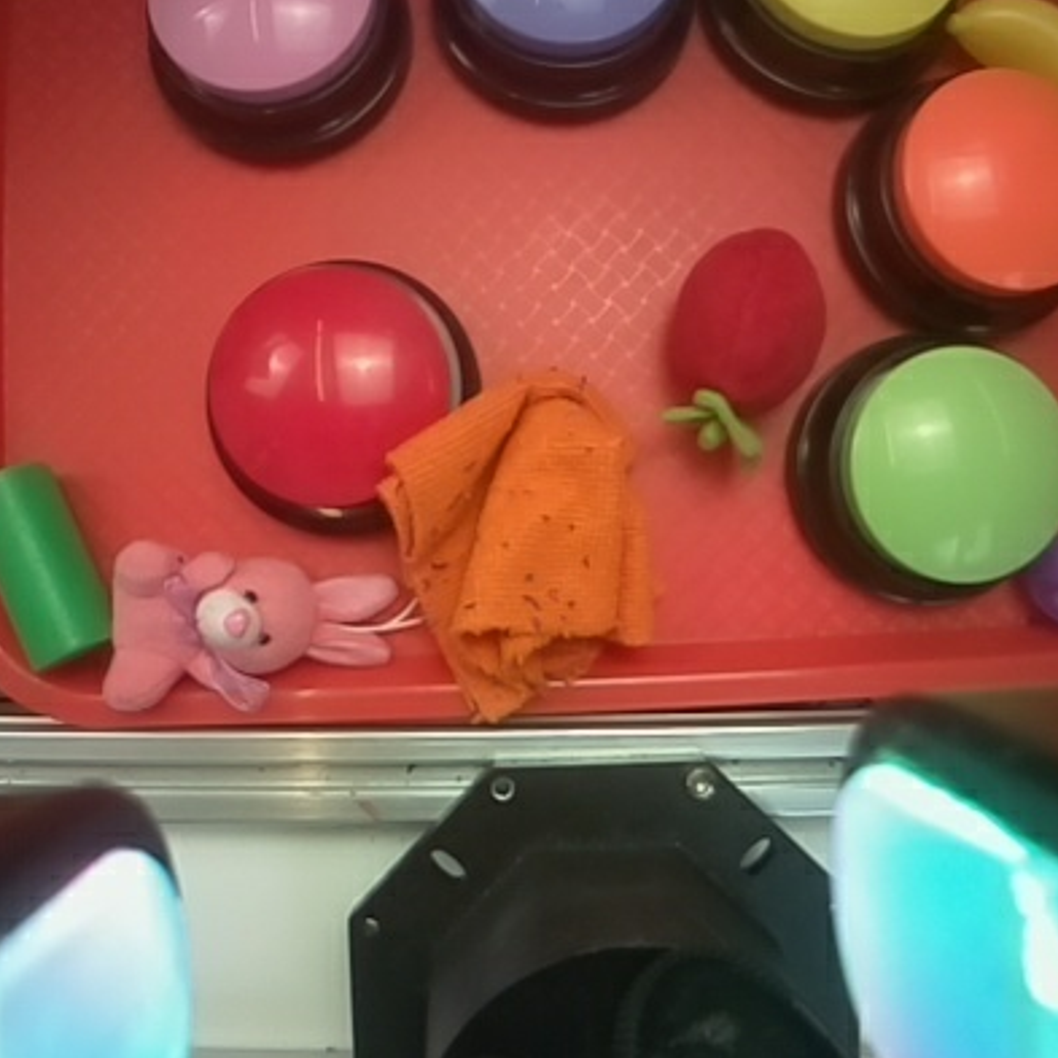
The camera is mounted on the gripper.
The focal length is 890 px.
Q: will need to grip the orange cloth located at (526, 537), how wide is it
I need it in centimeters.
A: Roughly 7.1 centimeters.
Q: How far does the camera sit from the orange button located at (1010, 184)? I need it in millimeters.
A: 256 millimeters from the camera.
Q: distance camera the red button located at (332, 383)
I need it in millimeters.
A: 252 millimeters or so.
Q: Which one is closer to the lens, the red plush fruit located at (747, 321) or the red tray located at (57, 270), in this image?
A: Looks like the red plush fruit.
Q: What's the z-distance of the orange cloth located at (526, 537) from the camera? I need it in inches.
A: Its depth is about 9.6 inches.
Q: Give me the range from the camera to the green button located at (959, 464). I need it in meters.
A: Close to 0.252 meters.
